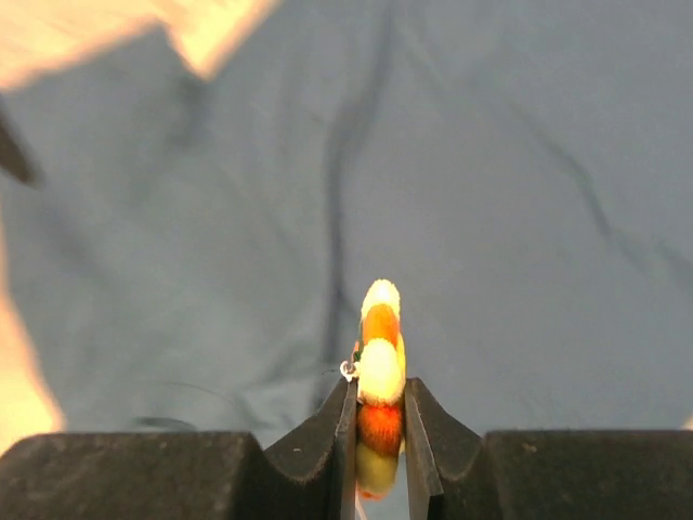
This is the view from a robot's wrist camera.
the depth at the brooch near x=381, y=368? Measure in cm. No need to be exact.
About 12 centimeters.
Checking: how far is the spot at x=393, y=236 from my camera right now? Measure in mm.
About 341 millimeters.
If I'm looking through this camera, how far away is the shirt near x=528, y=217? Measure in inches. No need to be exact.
About 13 inches.
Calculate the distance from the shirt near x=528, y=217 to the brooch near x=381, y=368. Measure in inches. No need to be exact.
About 10 inches.
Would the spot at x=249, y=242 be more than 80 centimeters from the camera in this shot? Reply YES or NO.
NO.
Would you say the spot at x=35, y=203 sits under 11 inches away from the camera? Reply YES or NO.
NO.
